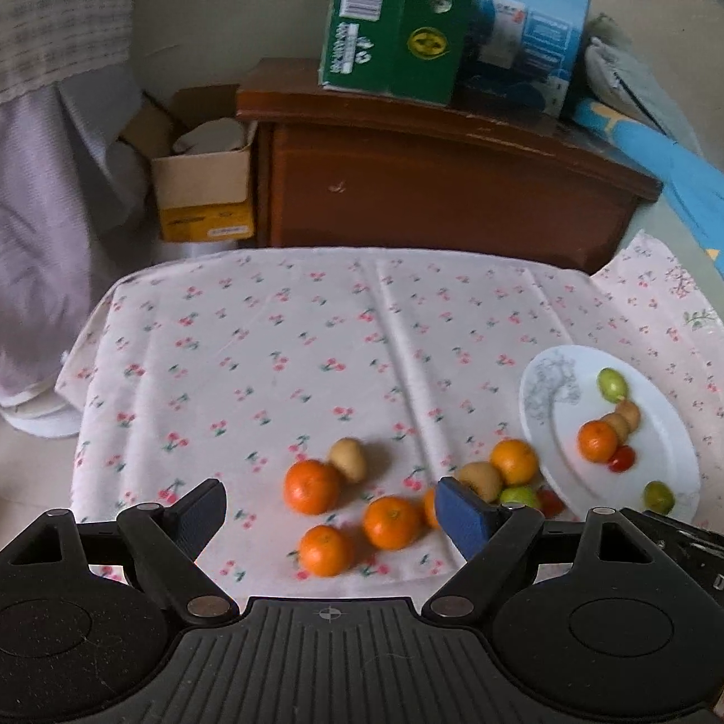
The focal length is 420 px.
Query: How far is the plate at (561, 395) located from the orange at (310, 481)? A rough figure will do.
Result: Approximately 23 centimetres
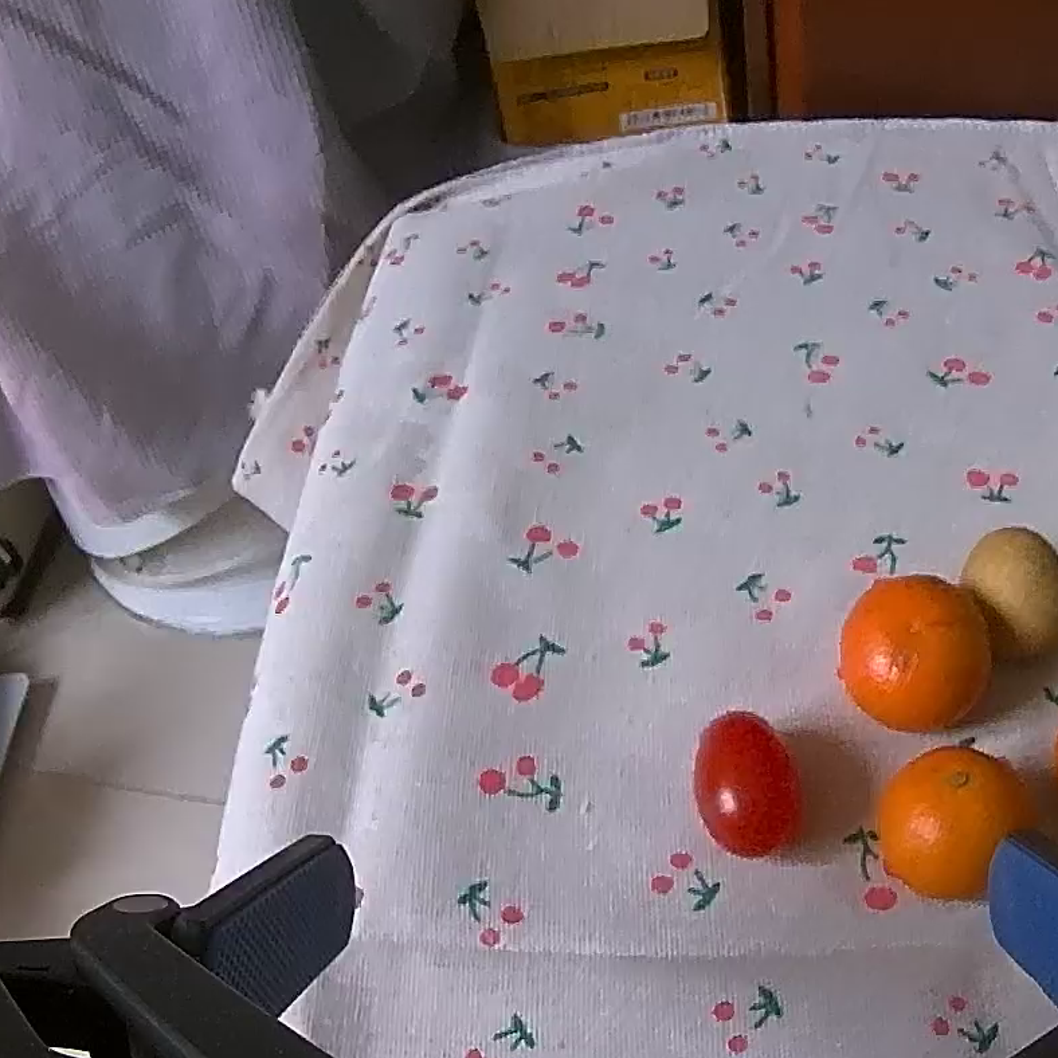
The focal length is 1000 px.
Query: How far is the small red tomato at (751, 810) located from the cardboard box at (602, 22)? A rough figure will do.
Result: Approximately 45 centimetres
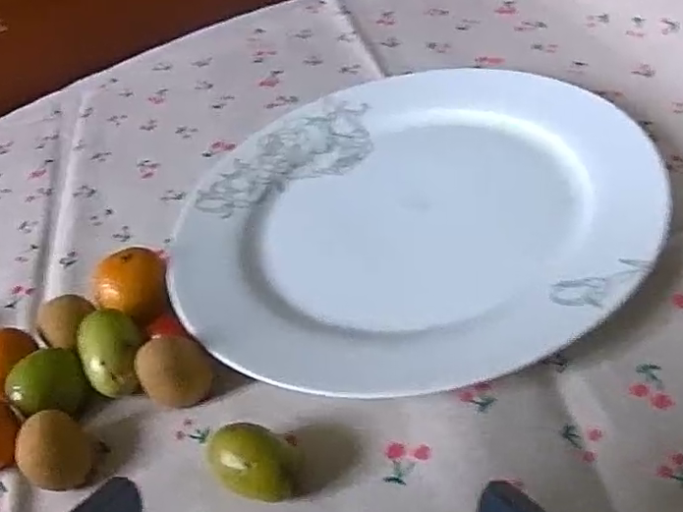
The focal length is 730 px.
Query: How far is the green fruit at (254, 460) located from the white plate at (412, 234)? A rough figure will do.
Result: Approximately 12 centimetres
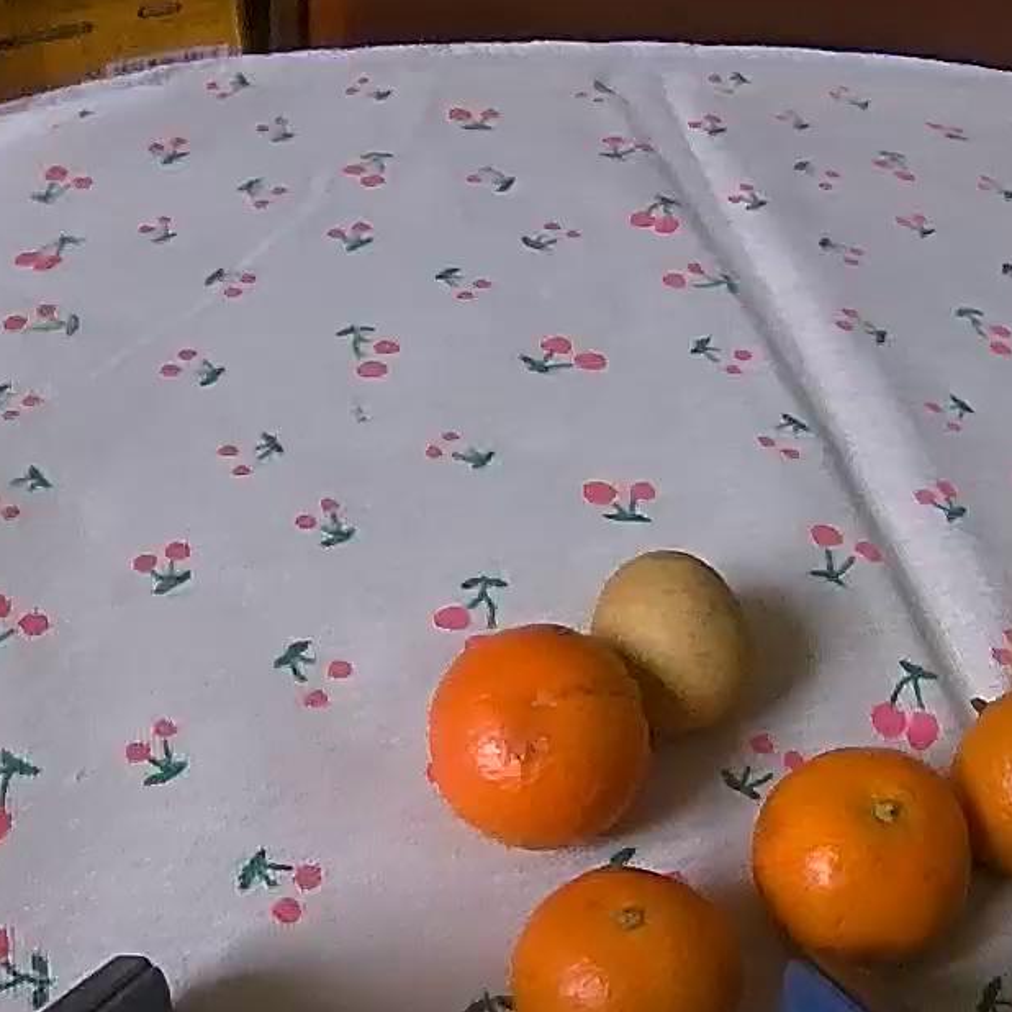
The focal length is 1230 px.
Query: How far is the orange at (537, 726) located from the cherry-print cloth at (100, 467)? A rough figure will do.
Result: Approximately 11 centimetres
